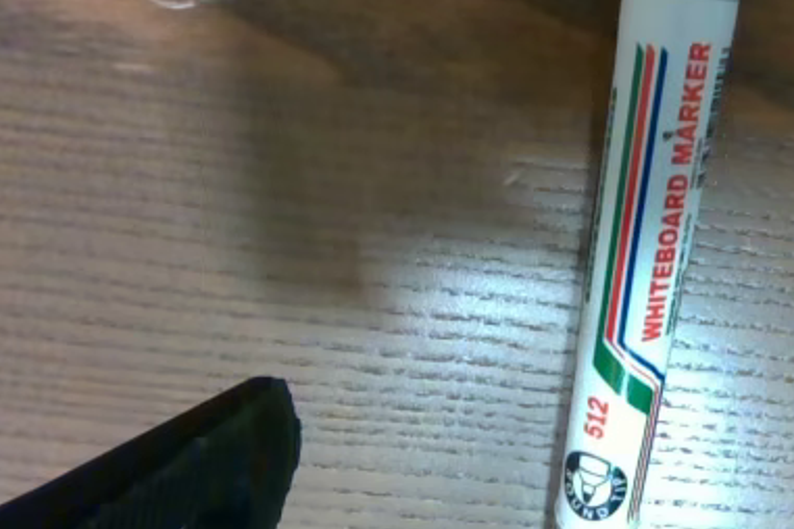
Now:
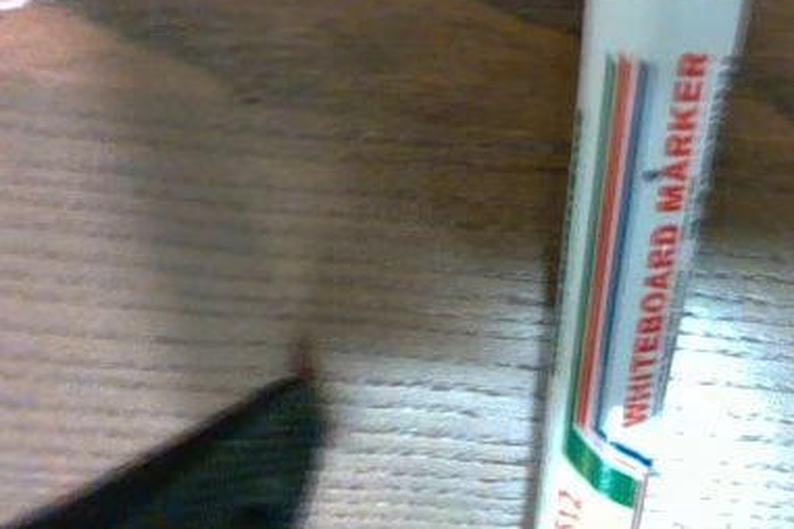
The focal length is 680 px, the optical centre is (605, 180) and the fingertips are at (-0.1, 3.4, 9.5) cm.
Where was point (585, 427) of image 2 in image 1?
[612, 339]
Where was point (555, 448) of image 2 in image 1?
[586, 361]
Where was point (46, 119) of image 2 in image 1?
[199, 95]
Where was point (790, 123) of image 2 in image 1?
[775, 107]
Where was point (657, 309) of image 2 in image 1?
[670, 243]
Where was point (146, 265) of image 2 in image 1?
[262, 215]
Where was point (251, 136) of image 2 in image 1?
[354, 111]
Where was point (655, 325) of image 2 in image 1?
[669, 257]
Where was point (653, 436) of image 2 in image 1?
[665, 356]
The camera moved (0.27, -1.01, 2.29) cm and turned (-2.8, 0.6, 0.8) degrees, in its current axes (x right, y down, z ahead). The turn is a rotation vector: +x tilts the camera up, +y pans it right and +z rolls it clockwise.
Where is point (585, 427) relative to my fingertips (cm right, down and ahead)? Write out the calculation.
Match in image 1: (612, 339)
Lens distortion: small
Corrected for the turn = (612, 339) rotated by (2.8, -0.6, -0.8) degrees = (607, 304)
Disparity in y = 304 - 427 = -123 px
Pixels from centre = 304 - 180 = 124 px
Depth = (focal length * move down - pixels from centre * move ahead) / disparity = (680 * (-1.01) - 124 * 2.29) / (-123) = (-686.8 - 283.96) / (-123) = -970.76 / (-123) = 7.9 cm
Right of the camera = (x - centre x) * depth / focal length = (585 - 605) * 7.9 / 680 = -0.2 cm
Down from the camera = (y - centre y) * depth / focal length = (427 - 180) * 7.9 / 680 = 2.9 cm
Offset = (right, down, depth) - fingertips = (-0.2, 2.9, 7.9) - (-0.1, 3.4, 9.5) = (-0.1, -0.5, -1.6) cm
Between the fingers? maybe
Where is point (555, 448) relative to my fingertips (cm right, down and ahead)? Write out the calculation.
Match in image 1: (586, 361)
Lens distortion: small
Corrected for the turn = (586, 361) rotated by (2.8, -0.6, -0.8) degrees = (581, 326)
Disparity in y = 326 - 448 = -122 px
Pixels from centre = 326 - 180 = 146 px
Depth = (focal length * move down - pixels from centre * move ahead) / disparity = (680 * (-1.01) - 146 * 2.29) / (-122) = (-686.8 - 334.34) / (-122) = -1021.14 / (-122) = 8.4 cm
Right of the camera = (x - centre x) * depth / focal length = (555 - 605) * 8.4 / 680 = -0.6 cm
Down from the camera = (y - centre y) * depth / focal length = (448 - 180) * 8.4 / 680 = 3.3 cm
Offset = (right, down, depth) - fingertips = (-0.6, 3.3, 8.4) - (-0.1, 3.4, 9.5) = (-0.5, -0.1, -1.1) cm
Between the fingers? yes
